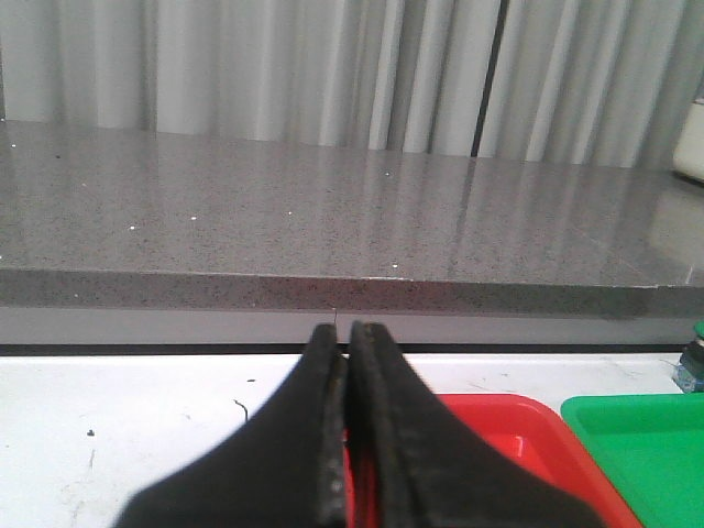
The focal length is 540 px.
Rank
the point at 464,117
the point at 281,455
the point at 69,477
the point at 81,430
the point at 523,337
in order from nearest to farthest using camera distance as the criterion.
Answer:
the point at 281,455, the point at 69,477, the point at 81,430, the point at 523,337, the point at 464,117

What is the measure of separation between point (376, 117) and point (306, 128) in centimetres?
15.1

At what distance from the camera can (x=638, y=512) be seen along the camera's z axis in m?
0.400

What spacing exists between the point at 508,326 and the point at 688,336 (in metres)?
0.244

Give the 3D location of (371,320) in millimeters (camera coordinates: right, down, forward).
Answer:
(20, 90, 598)

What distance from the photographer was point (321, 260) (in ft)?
1.982

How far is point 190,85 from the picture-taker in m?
1.054

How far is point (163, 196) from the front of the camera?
0.745 meters

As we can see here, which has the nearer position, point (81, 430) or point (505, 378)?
point (81, 430)

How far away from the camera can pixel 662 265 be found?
2.333 ft

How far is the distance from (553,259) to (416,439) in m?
0.662

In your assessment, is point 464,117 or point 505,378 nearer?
point 505,378

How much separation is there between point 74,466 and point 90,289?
172mm

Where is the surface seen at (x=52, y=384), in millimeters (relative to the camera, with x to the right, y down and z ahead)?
(-282, 136, 510)

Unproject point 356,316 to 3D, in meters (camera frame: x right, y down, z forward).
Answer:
(0.004, 0.084, 0.591)

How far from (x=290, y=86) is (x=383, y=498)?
1104mm

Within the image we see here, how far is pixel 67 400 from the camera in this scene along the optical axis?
491mm

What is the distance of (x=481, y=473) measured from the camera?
0.067 metres

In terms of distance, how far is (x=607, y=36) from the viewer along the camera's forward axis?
3.833 ft

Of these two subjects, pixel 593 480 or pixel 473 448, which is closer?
pixel 473 448

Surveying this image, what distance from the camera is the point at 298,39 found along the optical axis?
3.542 ft

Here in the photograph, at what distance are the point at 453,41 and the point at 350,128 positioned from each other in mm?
278

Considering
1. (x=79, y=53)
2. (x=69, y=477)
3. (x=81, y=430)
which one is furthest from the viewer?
(x=79, y=53)
